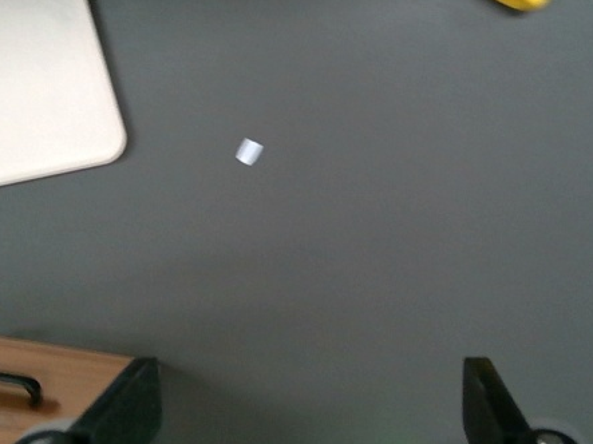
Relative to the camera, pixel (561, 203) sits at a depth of 62.4 cm.
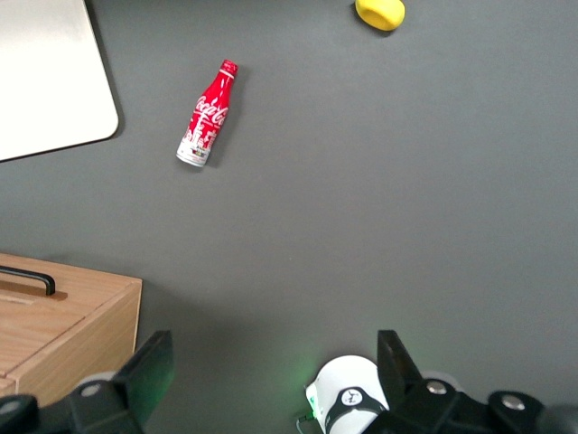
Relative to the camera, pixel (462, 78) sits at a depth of 59.4 cm.
